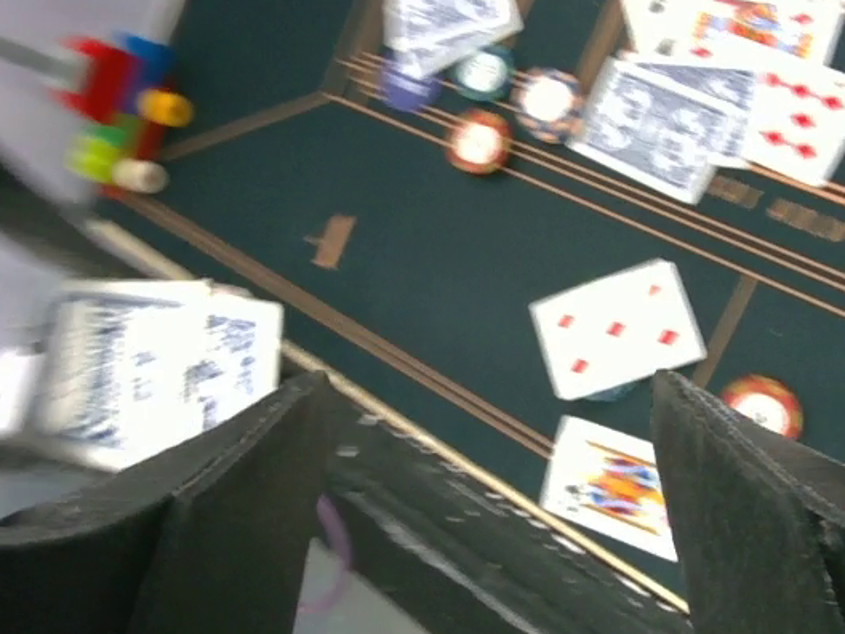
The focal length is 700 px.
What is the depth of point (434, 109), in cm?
49.9
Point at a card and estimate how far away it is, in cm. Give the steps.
Location: (604, 485)
Edge pixels: (602, 532), (638, 440)
Span in pixels = sqrt((638 - 602)^2 + (532 - 440)^2) = 99 px
True span ≈ 6.3 cm
Distance = focal length * true span / span in pixels = 700 * 6.3 / 99 = 44.5 cm
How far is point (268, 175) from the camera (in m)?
0.56
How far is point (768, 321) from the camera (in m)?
0.40
